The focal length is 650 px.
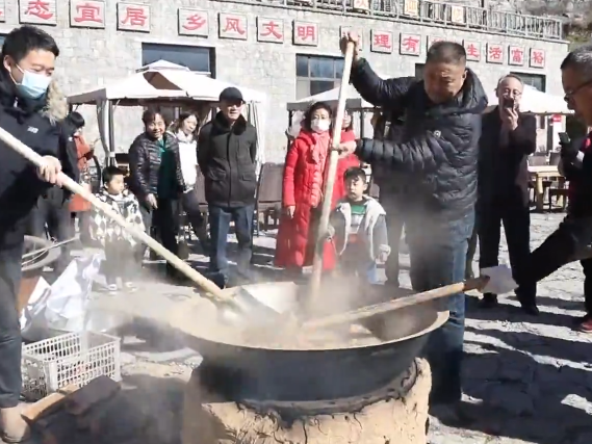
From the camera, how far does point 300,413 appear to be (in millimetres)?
2367

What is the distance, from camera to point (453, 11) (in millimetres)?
23996

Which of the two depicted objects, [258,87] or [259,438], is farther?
[258,87]

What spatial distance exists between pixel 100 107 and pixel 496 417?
36.2 feet

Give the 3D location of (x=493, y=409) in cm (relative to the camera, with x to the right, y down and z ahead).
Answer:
(121, 115, 399)

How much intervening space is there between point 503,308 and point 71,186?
440cm

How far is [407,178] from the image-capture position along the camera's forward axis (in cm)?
381

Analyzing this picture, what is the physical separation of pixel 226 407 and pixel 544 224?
10060 mm

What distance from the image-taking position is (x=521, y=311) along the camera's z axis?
594 centimetres

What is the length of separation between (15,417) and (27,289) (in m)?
0.90

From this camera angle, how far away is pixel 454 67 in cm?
346

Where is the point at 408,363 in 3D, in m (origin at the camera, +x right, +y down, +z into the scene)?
(0.46, 0.58, 2.68)

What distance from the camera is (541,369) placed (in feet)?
15.0

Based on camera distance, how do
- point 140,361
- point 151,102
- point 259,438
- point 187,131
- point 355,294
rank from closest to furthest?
point 259,438 < point 355,294 < point 140,361 < point 187,131 < point 151,102

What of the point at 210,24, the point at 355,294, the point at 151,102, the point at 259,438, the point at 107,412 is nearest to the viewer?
the point at 259,438

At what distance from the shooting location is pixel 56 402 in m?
3.80

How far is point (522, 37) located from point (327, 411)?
2627 cm

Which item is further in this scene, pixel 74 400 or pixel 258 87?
pixel 258 87

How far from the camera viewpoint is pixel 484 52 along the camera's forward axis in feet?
80.9

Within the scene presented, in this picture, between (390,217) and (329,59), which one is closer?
(390,217)

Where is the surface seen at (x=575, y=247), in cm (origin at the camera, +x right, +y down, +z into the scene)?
(102, 9, 237)

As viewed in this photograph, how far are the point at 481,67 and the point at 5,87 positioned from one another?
23.5 m

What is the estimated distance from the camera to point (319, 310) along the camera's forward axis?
3.23 m
